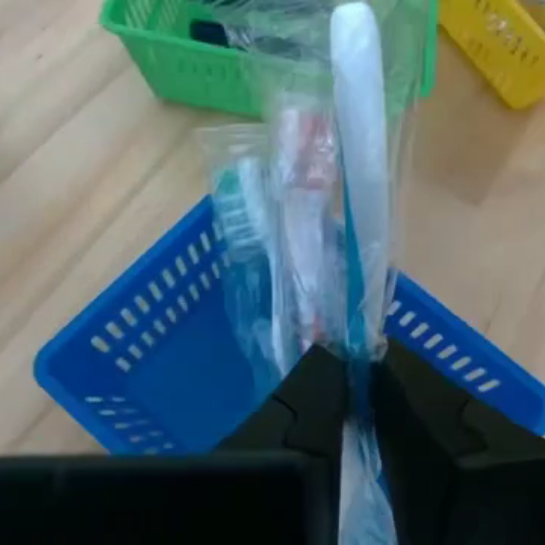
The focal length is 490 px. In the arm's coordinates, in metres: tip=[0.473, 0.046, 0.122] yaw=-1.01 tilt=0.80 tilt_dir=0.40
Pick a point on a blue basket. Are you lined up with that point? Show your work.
Blue basket: pixel (143, 368)
Going straight down, the gripper lands at: (292, 434)
Offset right in the image ≈ -0.067 m
Offset up in the image ≈ 0.025 m
Image right, in the arm's axes = (cos(yaw), sin(yaw)) = (cos(-1.01), sin(-1.01)) = (0.532, -0.847)
Image up, in the arm's axes = (-sin(yaw), cos(yaw)) = (0.847, 0.532)
Move = offset right × image right + offset up × image up = -0.067 × (0.532, -0.847) + 0.025 × (0.847, 0.532) = (-0.014, 0.070) m
New position = tip + move = (0.473, 0.046) + (-0.014, 0.070) = (0.459, 0.116) m
Distance to move = √((-0.014)² + 0.070²) = 0.071 m
Lined up (within 0.02 m)? 0.071 ≥ 0.02, so no
